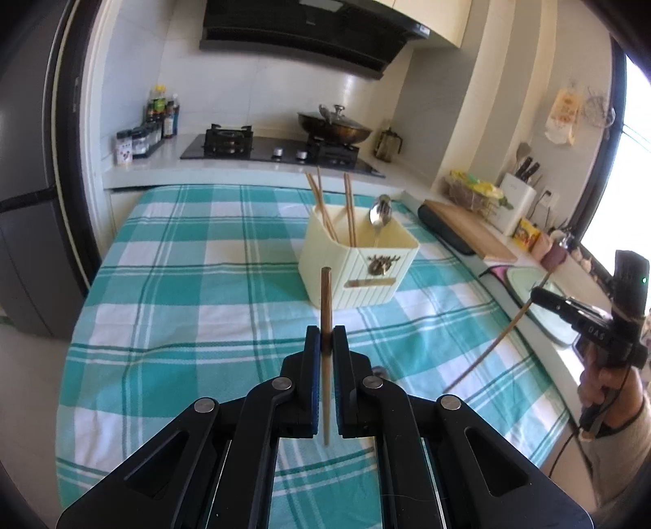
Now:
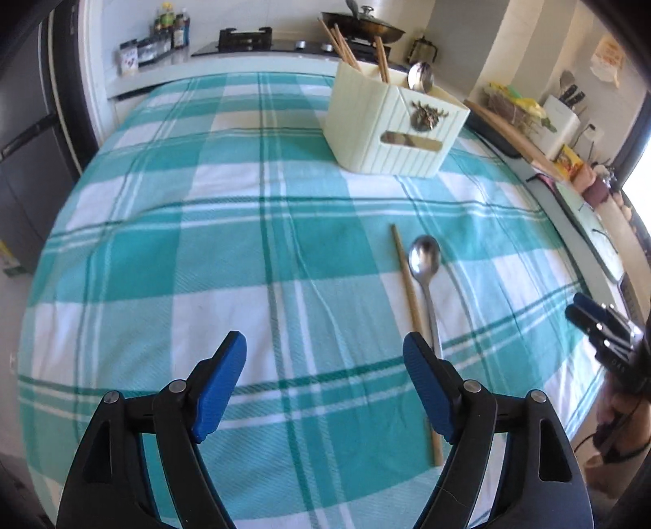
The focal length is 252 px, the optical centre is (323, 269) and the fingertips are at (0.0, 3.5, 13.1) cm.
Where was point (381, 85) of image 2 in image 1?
[344, 249]
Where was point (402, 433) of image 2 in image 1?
[363, 498]
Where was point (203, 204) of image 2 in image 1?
[211, 346]
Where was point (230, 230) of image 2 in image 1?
[234, 368]
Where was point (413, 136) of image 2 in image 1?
[370, 279]
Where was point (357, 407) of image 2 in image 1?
[331, 484]
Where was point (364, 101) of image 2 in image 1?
[331, 259]
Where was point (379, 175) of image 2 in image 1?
[343, 310]
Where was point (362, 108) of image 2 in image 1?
[329, 265]
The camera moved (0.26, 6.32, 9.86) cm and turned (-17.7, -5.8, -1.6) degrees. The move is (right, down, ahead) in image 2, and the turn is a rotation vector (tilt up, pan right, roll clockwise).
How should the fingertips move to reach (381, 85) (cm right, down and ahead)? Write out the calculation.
In image 1: (344, 249)
Lens distortion: too large to triangulate
Depth by eye: about 19.8 cm
Right of the camera: about 5.8 cm
Down from the camera: about -18.4 cm
From the fingertips = (right, down, depth) - fingertips = (5.8, -18.4, 19.8) - (0.0, 3.5, 13.1) = (5.8, -21.9, 6.7) cm
Between the fingers? no
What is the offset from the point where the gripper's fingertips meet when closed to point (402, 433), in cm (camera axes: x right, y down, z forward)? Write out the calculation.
In image 1: (363, 498)
Lens distortion: too large to triangulate
Depth by eye: about 14.6 cm
Right of the camera: about 5.7 cm
Down from the camera: about 11.7 cm
From the fingertips = (right, down, depth) - fingertips = (5.7, 11.7, 14.6) - (0.0, 3.5, 13.1) = (5.7, 8.2, 1.5) cm
Between the fingers? no
